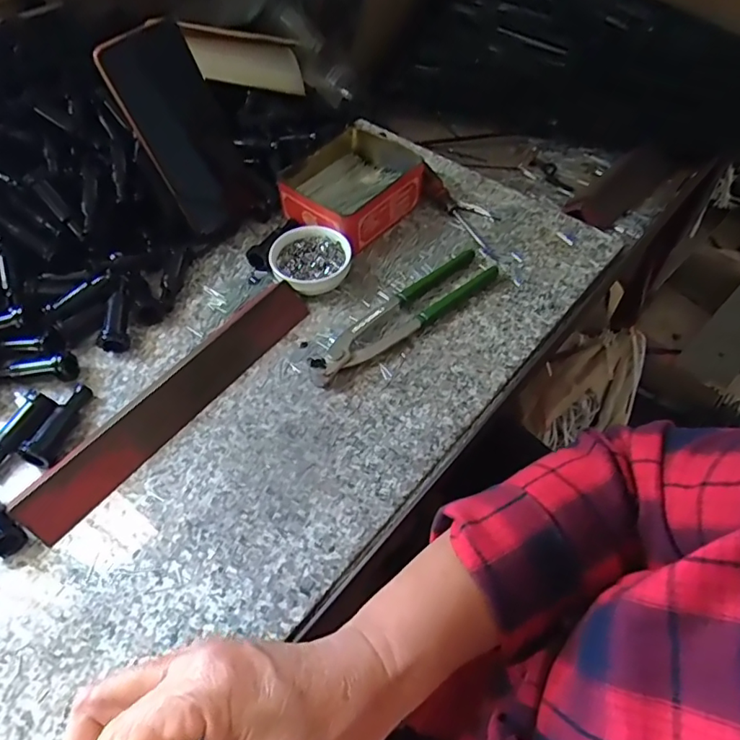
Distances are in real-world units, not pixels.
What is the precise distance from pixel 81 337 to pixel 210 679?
352 mm

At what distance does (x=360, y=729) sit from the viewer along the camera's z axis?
0.705ft

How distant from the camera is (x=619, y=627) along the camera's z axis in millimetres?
223

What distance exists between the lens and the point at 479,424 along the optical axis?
411 mm

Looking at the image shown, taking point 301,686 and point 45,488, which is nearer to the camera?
point 301,686

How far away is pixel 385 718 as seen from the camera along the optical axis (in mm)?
224

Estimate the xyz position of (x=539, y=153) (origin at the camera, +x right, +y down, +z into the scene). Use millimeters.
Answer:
(210, -269, 651)

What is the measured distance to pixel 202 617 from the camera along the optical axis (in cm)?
32.6

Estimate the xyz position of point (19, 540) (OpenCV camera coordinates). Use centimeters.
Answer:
(-23.0, 11.2, 34.4)

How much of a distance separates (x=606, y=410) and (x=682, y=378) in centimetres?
50.1

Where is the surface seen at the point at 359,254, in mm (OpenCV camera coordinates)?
(-10, -113, 511)

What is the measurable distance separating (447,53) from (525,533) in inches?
24.94

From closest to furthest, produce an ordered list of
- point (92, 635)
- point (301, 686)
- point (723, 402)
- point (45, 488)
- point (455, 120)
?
1. point (301, 686)
2. point (92, 635)
3. point (45, 488)
4. point (455, 120)
5. point (723, 402)

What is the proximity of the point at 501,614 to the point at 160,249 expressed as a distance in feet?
1.424

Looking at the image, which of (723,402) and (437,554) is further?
(723,402)

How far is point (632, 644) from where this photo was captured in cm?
21.9

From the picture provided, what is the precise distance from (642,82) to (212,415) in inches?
25.13

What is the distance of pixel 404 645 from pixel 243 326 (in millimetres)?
288

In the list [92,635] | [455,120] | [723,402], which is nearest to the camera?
[92,635]

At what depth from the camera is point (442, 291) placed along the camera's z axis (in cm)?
48.6

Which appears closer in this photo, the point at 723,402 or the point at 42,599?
the point at 42,599

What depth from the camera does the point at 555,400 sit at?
929 mm

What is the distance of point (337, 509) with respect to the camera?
1.196ft
